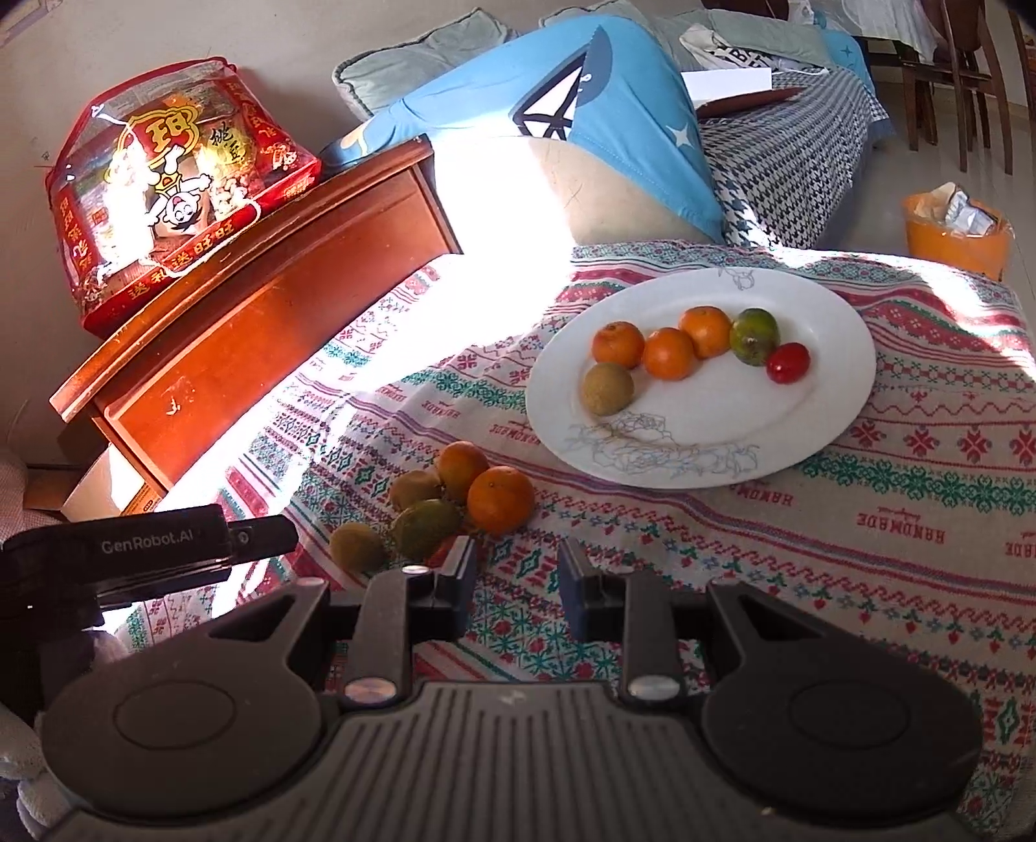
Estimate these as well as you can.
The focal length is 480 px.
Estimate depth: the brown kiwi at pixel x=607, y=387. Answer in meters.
Approximately 0.254 meters
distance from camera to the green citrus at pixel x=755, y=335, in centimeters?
Approximately 22.6 centimeters
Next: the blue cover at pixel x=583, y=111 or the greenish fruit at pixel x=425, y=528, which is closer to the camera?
The greenish fruit
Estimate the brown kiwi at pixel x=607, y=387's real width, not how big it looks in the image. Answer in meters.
Approximately 0.030 meters
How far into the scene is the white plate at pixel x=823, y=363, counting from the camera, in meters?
Approximately 0.214 meters
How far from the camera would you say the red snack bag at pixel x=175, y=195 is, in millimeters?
Approximately 461 millimeters
